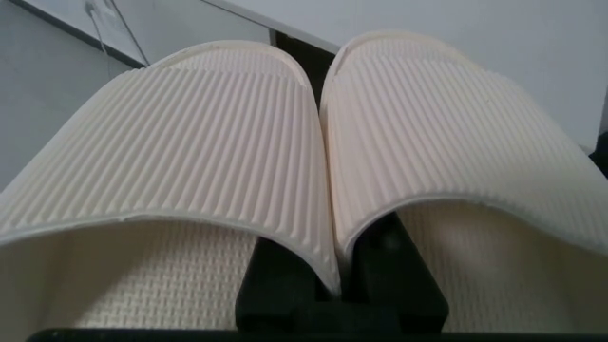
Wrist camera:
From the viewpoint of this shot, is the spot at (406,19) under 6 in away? No
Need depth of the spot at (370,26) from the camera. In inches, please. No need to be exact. Roughly 15 in
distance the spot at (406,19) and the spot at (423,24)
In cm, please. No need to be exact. Roughly 2 cm
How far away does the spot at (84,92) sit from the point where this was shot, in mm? Roughly 1428 mm
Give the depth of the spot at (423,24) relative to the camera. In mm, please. Roughly 366 mm
